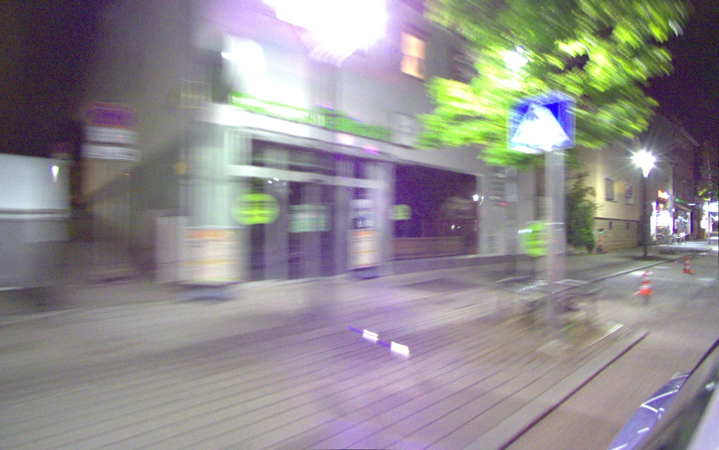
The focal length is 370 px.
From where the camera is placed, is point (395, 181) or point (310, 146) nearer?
point (310, 146)

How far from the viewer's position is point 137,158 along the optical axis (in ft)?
35.9

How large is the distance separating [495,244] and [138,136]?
11903 millimetres

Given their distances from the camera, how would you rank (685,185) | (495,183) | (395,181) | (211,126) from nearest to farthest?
(211,126)
(495,183)
(395,181)
(685,185)

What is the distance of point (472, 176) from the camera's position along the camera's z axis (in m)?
12.7

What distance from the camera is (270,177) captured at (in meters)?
7.94

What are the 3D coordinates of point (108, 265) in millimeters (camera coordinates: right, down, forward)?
(-5216, 903, 7867)

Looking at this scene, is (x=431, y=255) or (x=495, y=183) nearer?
(x=431, y=255)

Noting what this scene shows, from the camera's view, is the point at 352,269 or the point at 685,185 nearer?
the point at 352,269

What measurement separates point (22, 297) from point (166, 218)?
91.7 inches

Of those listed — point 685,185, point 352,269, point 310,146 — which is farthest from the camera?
point 685,185

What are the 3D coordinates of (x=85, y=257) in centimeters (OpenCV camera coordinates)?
(-604, 79, 836)

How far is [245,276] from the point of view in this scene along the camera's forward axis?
30.0 ft

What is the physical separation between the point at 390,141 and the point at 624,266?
9.31 meters

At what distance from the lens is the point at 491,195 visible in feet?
42.1

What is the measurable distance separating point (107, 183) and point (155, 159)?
324 inches

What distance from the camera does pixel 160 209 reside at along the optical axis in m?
7.59

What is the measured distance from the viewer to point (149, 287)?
21.3 feet

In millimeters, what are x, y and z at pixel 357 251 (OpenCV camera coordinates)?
(66, 702, 8962)

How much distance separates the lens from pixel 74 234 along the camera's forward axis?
11.7 metres

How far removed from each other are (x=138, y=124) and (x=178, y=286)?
21.5 feet

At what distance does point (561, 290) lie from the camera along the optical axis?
26.4ft

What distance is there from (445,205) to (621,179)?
15.3m
